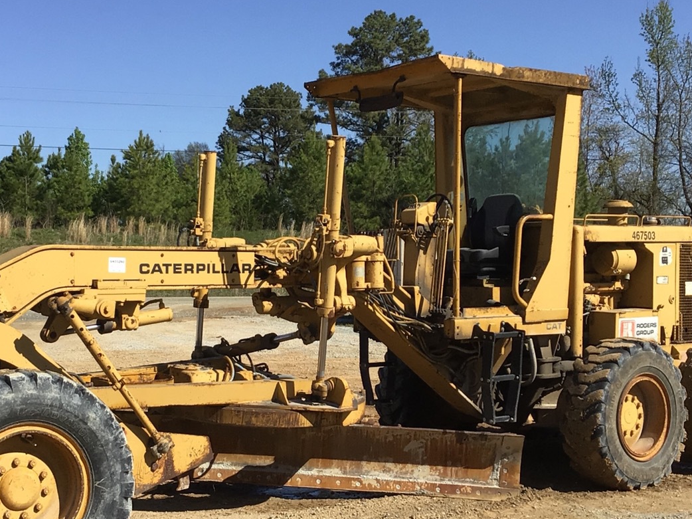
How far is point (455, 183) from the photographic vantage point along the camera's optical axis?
807cm

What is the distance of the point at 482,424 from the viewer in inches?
310

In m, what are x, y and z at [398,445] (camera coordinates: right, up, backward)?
(0.35, -1.24, -6.90)

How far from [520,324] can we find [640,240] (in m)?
1.62

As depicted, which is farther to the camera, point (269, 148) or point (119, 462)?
point (269, 148)

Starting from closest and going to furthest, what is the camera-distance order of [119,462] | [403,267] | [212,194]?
[119,462] < [212,194] < [403,267]

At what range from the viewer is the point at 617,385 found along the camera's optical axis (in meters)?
7.51

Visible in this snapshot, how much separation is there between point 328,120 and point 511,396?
2526mm

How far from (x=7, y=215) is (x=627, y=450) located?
107ft

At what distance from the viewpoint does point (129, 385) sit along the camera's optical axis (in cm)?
620

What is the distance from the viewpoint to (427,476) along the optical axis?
274 inches

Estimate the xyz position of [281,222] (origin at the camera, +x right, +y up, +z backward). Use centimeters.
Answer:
(-242, 138, -3874)

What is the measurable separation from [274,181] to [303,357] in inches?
1474

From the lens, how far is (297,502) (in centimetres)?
725

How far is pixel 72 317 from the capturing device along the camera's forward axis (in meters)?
5.64

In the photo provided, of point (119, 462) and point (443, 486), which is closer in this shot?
point (119, 462)

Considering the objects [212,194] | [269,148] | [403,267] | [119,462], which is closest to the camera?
[119,462]

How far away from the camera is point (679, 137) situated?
34668mm

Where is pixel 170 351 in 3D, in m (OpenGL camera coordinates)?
(-2.77, -1.44, -16.21)

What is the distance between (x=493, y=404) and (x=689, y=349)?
219cm

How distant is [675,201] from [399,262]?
1169 inches

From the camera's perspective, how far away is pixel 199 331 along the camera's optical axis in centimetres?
725

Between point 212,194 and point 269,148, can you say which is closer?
point 212,194
